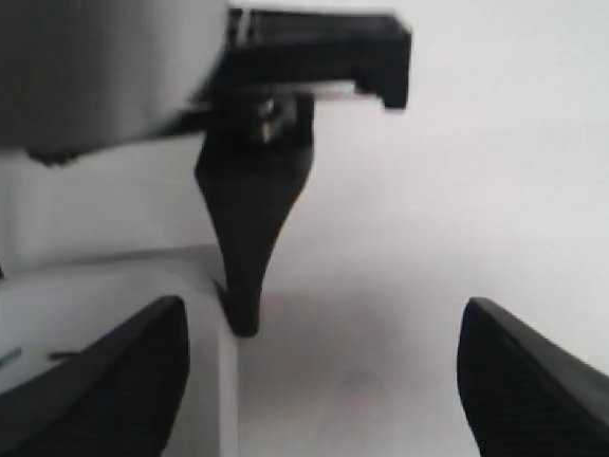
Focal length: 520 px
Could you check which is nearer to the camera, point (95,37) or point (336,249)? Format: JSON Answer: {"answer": "point (95,37)"}
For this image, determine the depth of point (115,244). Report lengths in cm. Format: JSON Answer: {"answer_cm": 18.0}
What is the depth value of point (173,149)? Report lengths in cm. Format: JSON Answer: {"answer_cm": 19.4}
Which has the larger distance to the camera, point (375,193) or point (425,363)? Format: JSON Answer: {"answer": "point (375,193)"}
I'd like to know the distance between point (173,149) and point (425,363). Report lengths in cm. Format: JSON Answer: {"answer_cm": 11.6}
